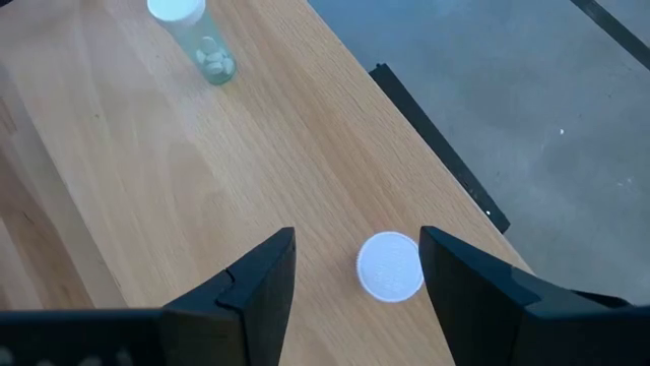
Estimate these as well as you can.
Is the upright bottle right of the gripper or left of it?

right

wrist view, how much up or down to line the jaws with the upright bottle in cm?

down: 1.9 cm

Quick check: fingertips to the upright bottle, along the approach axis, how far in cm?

about 1.1 cm

